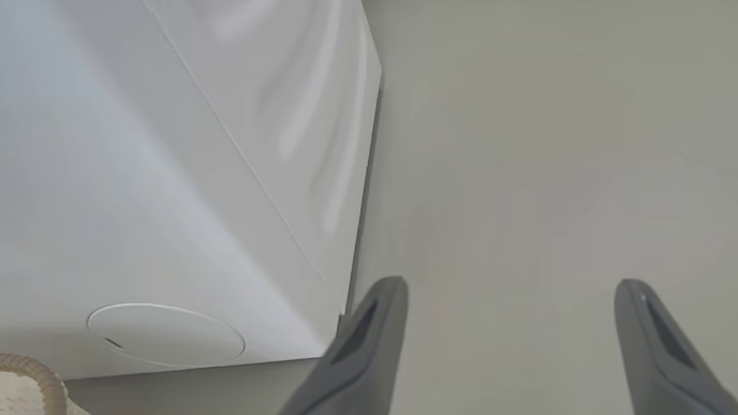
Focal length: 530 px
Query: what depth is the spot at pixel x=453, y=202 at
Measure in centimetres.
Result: Its depth is about 52.2 centimetres.
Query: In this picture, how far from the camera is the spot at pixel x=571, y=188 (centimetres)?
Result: Somewhere near 48.7 centimetres.
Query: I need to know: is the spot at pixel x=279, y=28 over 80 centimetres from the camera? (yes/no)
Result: no
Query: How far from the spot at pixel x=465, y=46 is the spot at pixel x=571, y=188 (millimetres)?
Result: approx 284 millimetres
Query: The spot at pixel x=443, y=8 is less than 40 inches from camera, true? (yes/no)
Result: yes
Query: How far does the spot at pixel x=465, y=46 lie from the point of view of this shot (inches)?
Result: Close to 26.9 inches.
